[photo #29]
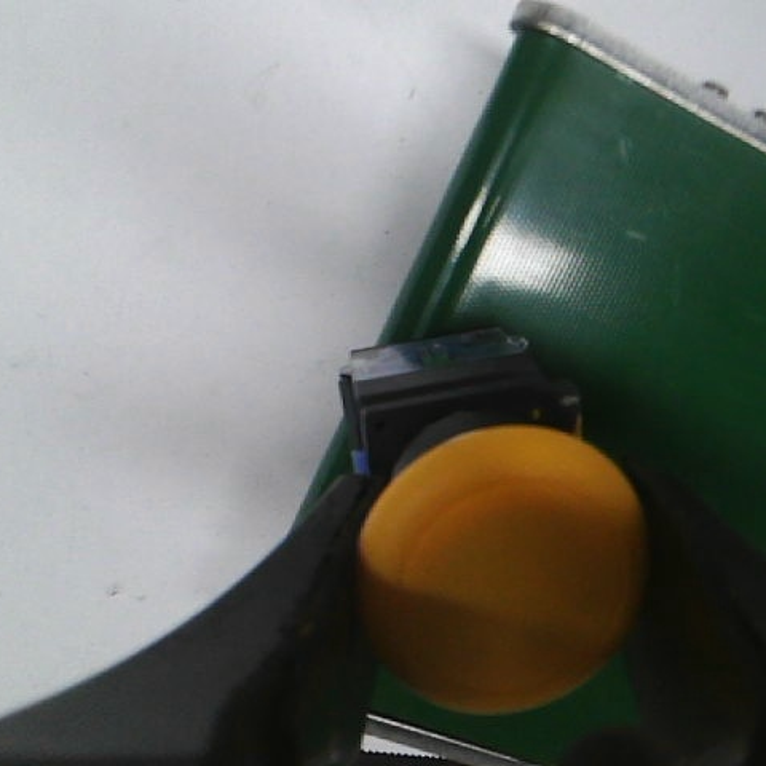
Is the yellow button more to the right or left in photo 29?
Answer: right
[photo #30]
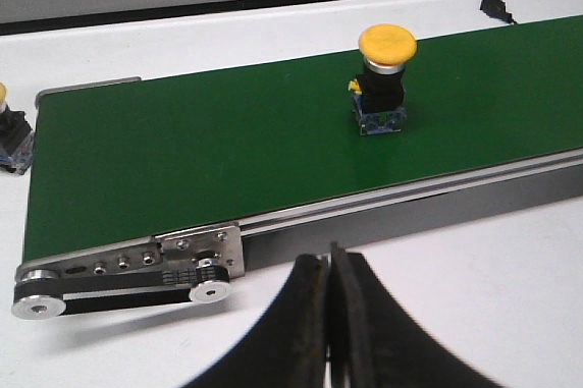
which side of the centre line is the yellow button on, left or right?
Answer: right
